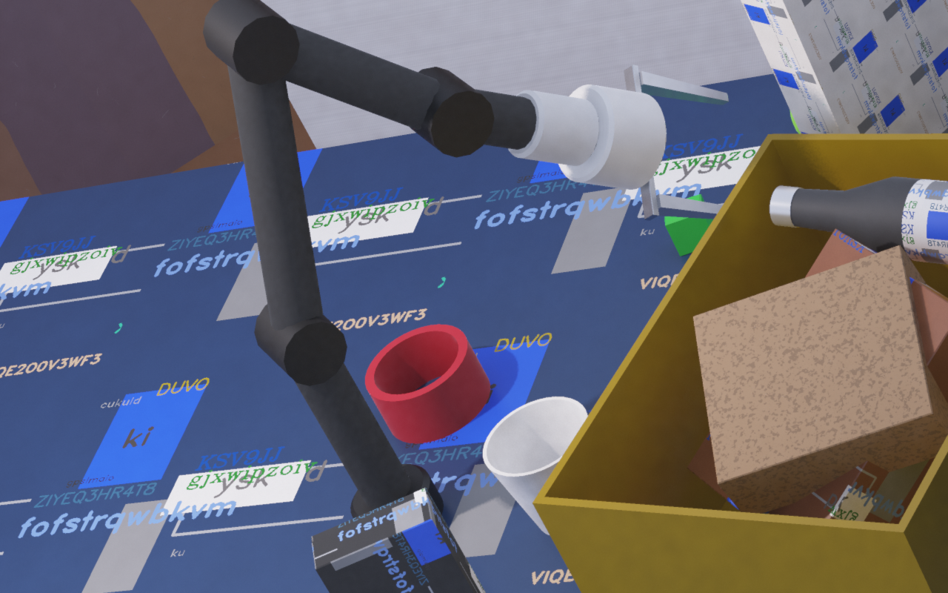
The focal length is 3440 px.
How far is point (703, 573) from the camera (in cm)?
237.5
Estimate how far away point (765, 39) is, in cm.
262.3
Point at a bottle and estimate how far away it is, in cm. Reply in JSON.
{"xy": [874, 214], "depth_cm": 250.8}
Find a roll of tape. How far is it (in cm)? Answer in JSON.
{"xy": [435, 399], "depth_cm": 279.2}
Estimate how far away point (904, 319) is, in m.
2.394
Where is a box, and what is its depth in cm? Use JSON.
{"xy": [818, 382], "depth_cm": 239.9}
